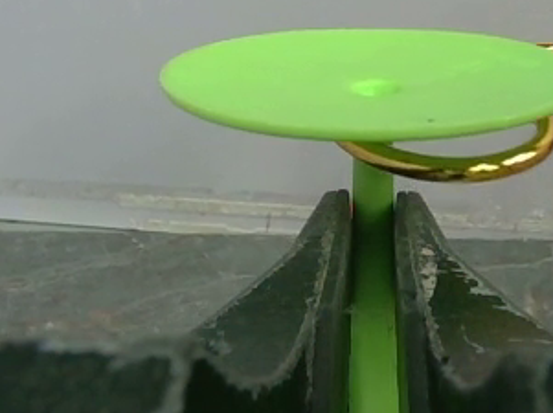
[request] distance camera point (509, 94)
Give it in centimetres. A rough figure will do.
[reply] Close to 11 cm.
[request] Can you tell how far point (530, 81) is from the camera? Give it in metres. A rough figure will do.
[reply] Roughly 0.11 m from the viewpoint.
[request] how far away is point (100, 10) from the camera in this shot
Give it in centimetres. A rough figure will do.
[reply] 44 cm or so.
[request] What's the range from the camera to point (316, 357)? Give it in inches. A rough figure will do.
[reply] Around 3 in.
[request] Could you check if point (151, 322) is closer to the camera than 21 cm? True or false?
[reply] False.
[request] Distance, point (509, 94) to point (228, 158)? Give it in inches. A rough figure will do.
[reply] My estimate is 15 in.
